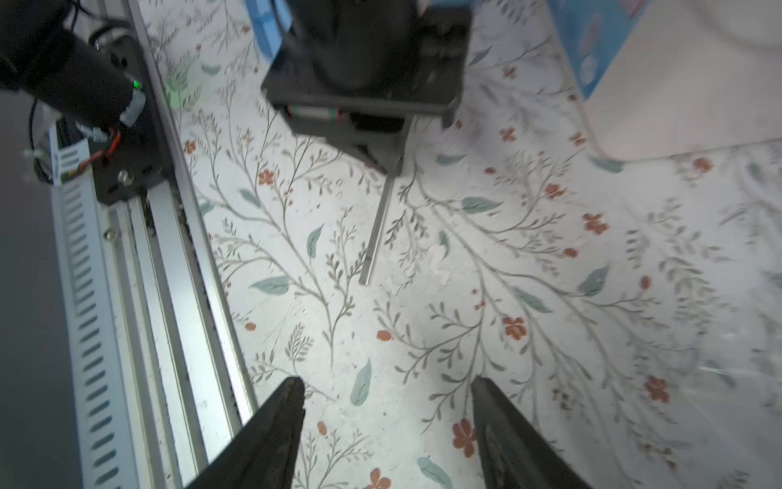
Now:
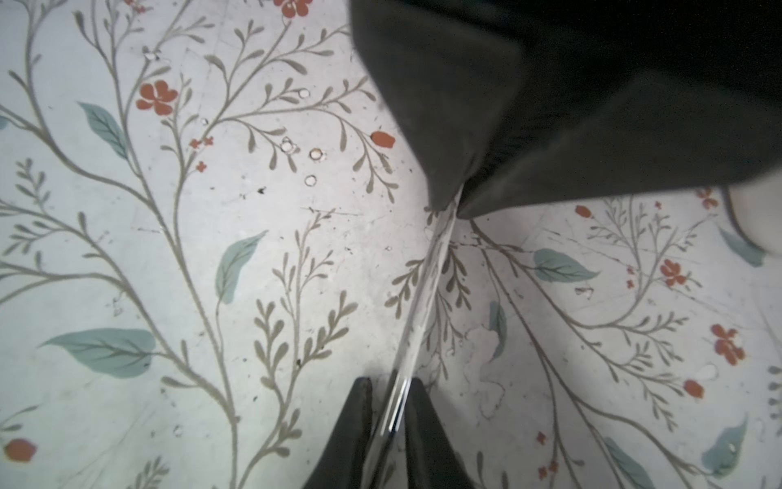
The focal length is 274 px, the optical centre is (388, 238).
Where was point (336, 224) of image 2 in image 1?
[354, 212]
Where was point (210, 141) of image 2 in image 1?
[292, 190]
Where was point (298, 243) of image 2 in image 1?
[339, 225]
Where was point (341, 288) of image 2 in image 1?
[362, 241]
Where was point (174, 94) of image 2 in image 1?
[272, 174]
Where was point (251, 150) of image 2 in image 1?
[310, 189]
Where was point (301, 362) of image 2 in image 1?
[349, 276]
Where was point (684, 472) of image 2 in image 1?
[565, 297]
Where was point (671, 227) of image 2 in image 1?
[551, 164]
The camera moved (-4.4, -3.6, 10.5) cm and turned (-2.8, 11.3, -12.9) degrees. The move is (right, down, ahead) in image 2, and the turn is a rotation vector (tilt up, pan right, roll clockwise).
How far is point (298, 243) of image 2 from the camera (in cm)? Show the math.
In image 1: (339, 225)
Lens distortion: small
Without the rotation = (339, 225) rotated by (2.8, -11.3, 12.9) degrees = (287, 193)
Shift in y = 193 - 243 = -50 px
Pixels from centre = 193 - 238 = -45 px
Depth = (focal length * move down - pixels from centre * move ahead) / shift = (274 * (-3.6) - (-45) * 10.5) / (-50) = (-986.4 - (-472.5)) / (-50) = -513.9 / (-50) = 10.3 cm
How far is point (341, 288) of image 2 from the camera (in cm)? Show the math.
In image 1: (362, 241)
Lens distortion: small
Without the rotation = (362, 241) rotated by (2.8, -11.3, 12.9) degrees = (308, 215)
Shift in y = 215 - 288 = -73 px
Pixels from centre = 215 - 238 = -23 px
Depth = (focal length * move down - pixels from centre * move ahead) / shift = (274 * (-3.6) - (-23) * 10.5) / (-73) = (-986.4 - (-241.5)) / (-73) = -744.9 / (-73) = 10.2 cm
